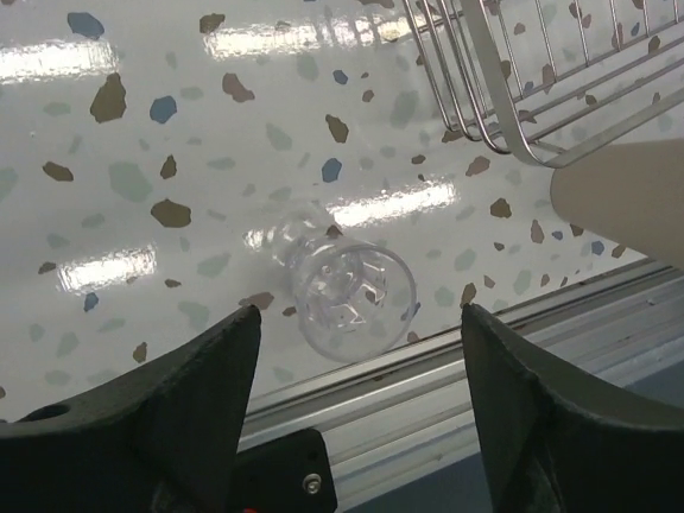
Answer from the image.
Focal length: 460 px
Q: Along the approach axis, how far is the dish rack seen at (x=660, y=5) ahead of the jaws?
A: 29.4 cm
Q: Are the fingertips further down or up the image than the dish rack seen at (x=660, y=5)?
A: down
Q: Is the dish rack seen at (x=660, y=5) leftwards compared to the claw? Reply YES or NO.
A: NO
